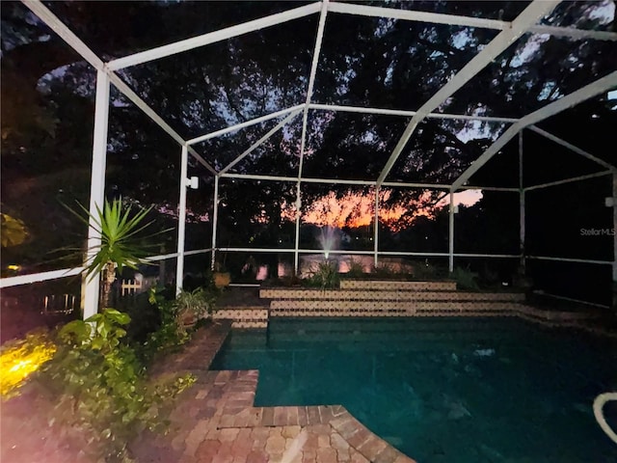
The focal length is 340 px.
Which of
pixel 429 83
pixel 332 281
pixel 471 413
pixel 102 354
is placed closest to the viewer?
pixel 102 354

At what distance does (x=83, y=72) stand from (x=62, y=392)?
243 cm

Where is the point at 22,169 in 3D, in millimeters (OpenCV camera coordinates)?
(-1799, -391, 2145)

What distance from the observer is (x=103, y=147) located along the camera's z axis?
306cm

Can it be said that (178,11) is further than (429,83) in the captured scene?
No

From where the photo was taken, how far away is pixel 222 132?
6.14 metres

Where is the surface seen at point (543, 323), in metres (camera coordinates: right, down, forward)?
(4.91, 1.92, 7.12)

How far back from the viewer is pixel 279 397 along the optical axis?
381 cm

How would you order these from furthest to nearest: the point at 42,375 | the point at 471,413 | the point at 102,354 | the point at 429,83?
the point at 429,83 > the point at 471,413 > the point at 102,354 > the point at 42,375

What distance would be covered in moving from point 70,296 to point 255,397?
216 centimetres

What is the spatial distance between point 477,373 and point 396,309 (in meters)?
3.40

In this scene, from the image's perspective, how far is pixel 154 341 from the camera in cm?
436

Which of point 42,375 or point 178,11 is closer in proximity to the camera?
point 42,375

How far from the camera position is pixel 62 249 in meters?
2.56

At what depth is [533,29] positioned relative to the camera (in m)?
3.94

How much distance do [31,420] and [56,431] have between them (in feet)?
0.45

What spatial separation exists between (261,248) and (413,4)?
6.47 metres

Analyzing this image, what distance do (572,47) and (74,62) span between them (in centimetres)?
560

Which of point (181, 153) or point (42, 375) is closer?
point (42, 375)

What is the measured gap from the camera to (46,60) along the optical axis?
91.3 inches

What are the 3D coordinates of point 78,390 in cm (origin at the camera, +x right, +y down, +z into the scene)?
(-136, 94, 202)

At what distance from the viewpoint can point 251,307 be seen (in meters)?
6.80

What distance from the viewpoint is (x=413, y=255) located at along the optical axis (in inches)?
371
